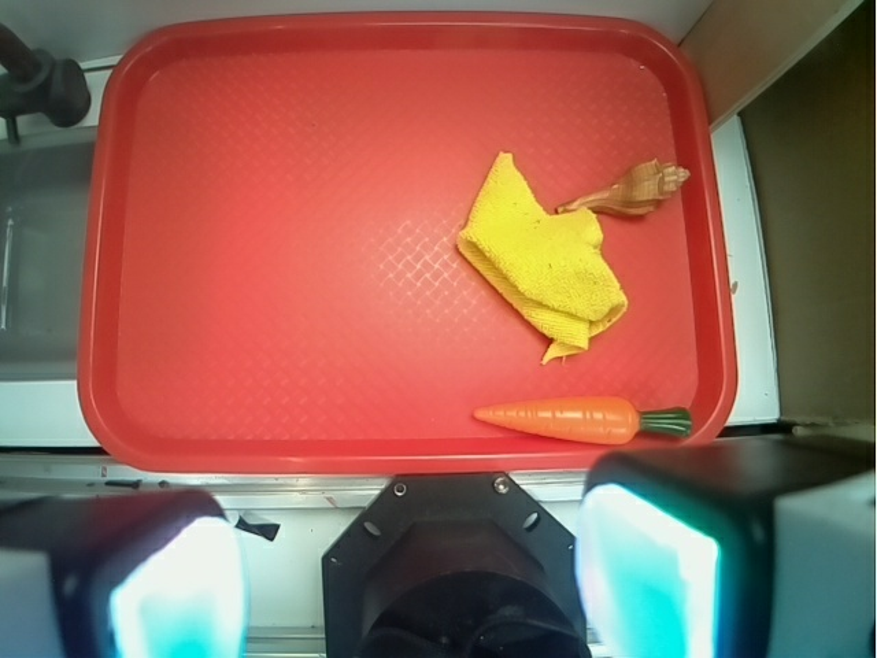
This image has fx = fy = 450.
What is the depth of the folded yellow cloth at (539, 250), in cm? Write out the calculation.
Real span ≈ 12.4 cm
Opposite edges: (486, 178), (600, 331)
Apparent span = √((600 − 486)² + (331 − 178)²) = 191 px
Depth = focal length × real span ÷ apparent span = 450 × 12.4 ÷ 191 = 29.2 cm
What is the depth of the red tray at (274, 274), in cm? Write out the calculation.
Real span ≈ 42.2 cm
Opposite edges: (87, 254), (721, 232)
Apparent span = √((721 − 87)² + (254 − 232)²) = 634 px
Depth = focal length × real span ÷ apparent span = 450 × 42.2 ÷ 634 = 30.0 cm
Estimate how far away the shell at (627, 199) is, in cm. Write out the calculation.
Real span ≈ 2.7 cm
Opposite edges: (617, 181), (636, 216)
Apparent span = √((636 − 617)² + (216 − 181)²) = 40 px
Depth = focal length × real span ÷ apparent span = 450 × 2.7 ÷ 40 = 30.4 cm
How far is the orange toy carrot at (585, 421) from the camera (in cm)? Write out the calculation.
Real span ≈ 13.1 cm
Opposite edges: (481, 421), (692, 421)
Apparent span = 692 − 481 = 211 px
Depth = focal length × real span ÷ apparent span = 450 × 13.1 ÷ 211 = 27.9 cm
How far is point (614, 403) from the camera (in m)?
0.278
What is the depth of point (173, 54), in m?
0.304
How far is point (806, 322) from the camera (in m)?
0.282
